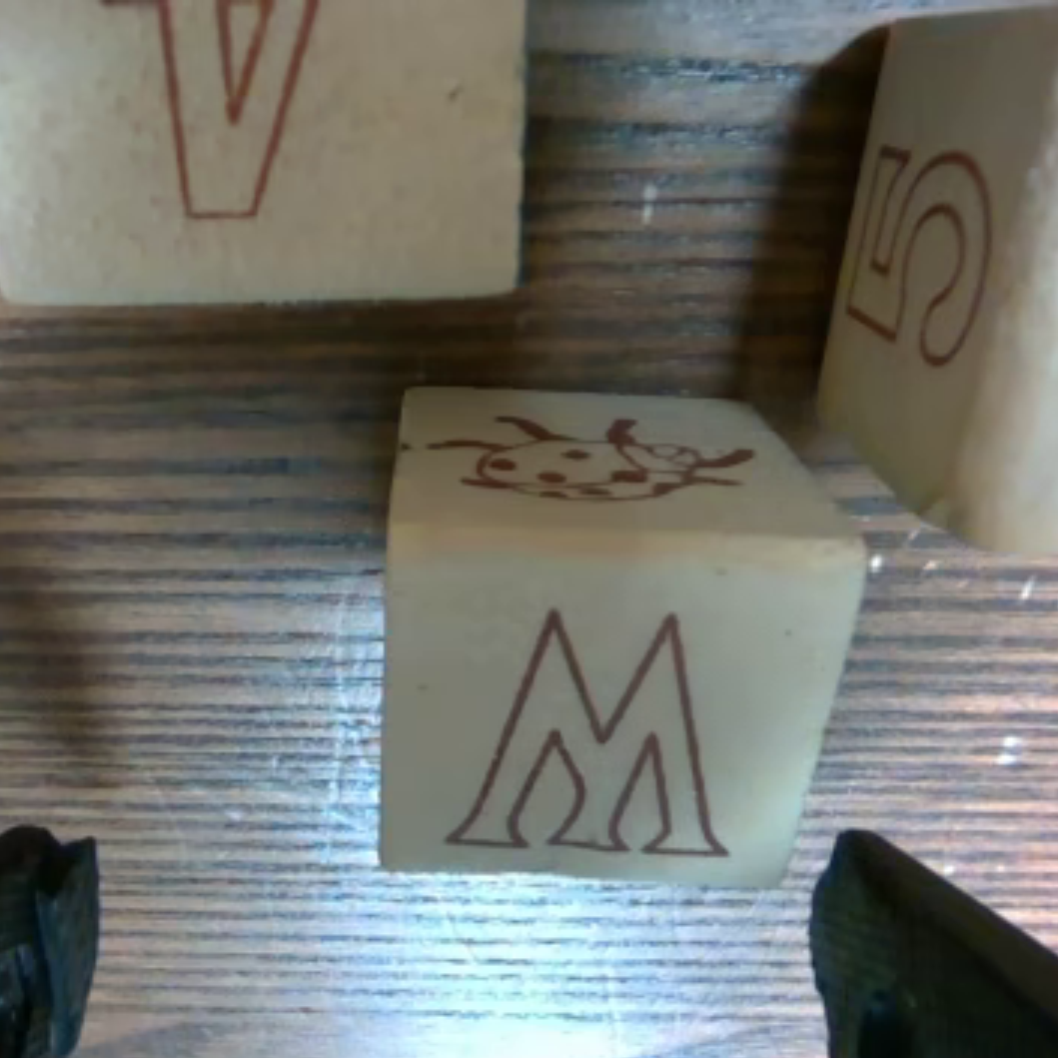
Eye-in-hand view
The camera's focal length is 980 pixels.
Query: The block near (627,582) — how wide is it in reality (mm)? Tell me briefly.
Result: 30 millimeters, roughly.
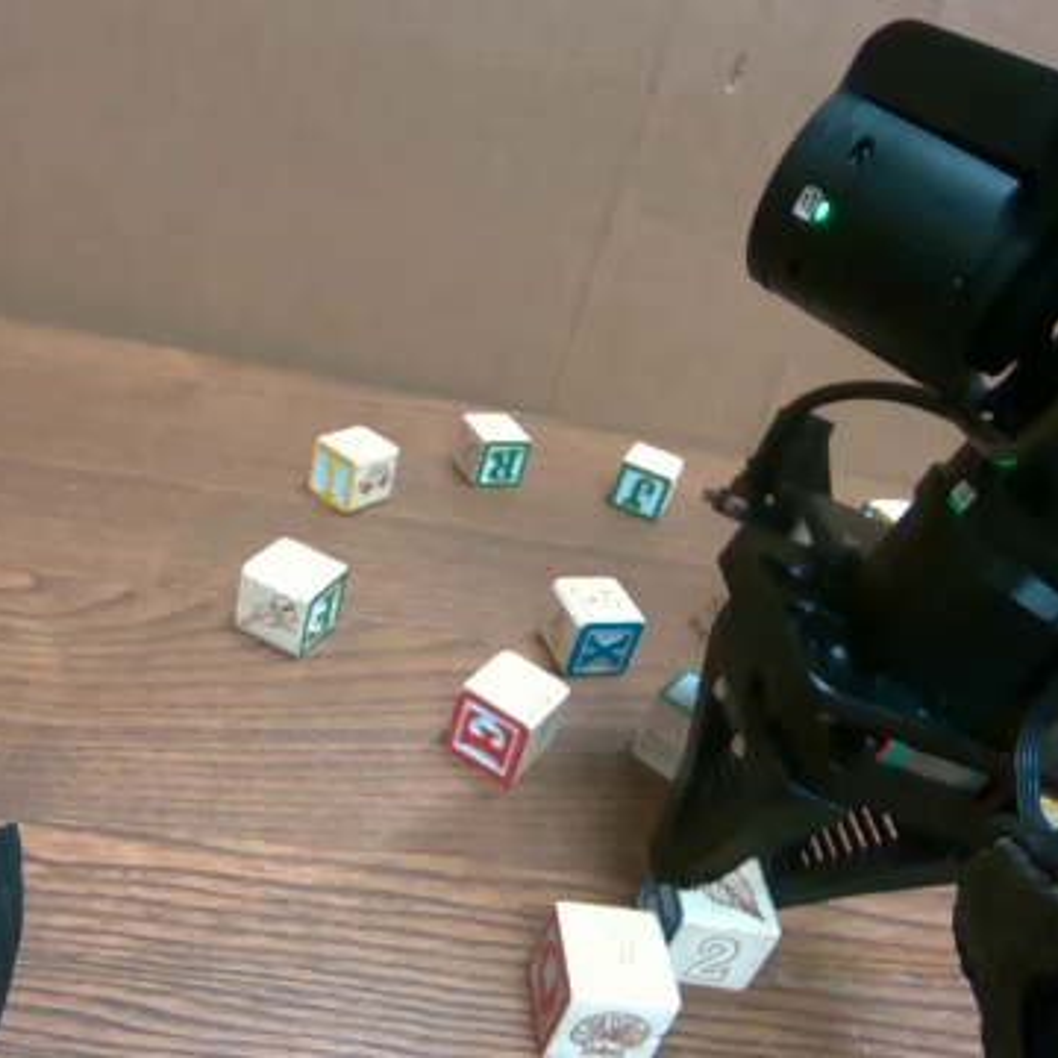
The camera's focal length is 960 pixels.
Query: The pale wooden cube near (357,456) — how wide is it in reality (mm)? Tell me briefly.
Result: 40 millimeters, roughly.
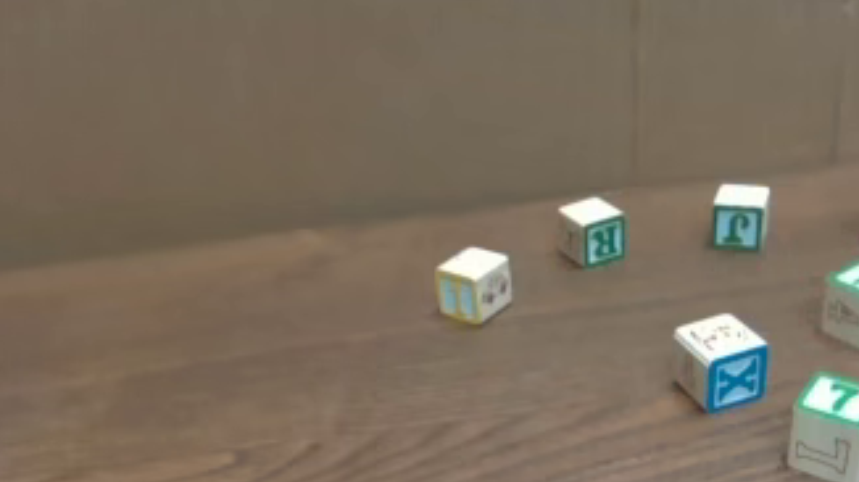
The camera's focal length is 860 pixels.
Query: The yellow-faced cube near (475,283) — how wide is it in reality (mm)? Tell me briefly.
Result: 39 millimeters, roughly.
